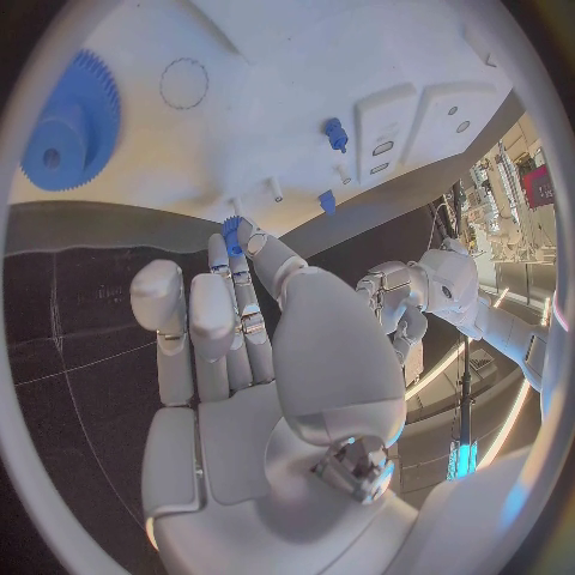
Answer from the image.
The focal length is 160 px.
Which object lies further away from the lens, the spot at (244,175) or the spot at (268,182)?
the spot at (268,182)
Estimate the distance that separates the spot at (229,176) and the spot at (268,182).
roughly 4.6 centimetres
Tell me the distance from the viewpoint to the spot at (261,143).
roughly 10.6 centimetres
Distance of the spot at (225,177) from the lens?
roughly 12.7 centimetres
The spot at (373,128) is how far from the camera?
roughly 10.5 centimetres
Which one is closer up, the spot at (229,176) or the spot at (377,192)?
the spot at (229,176)
